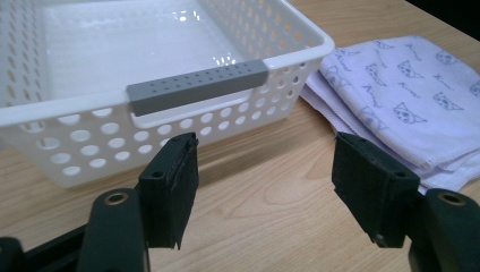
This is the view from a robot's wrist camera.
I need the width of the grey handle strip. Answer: 1.5 centimeters
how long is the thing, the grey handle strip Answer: 7.8 centimeters
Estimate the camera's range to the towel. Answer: 24.8 centimeters
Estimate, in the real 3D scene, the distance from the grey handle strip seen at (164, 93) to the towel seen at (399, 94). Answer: 23.7 centimeters
